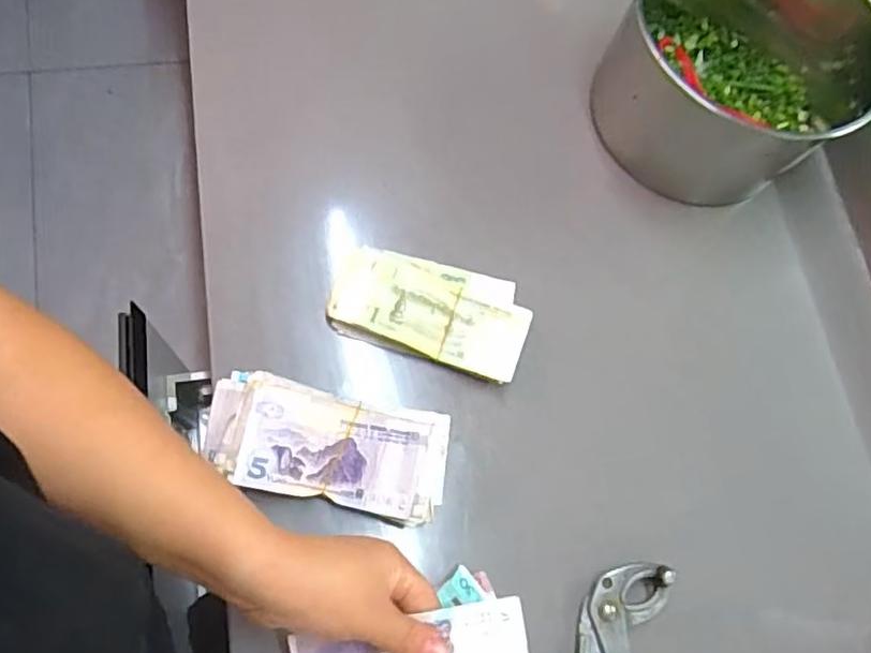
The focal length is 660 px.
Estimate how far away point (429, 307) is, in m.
0.50
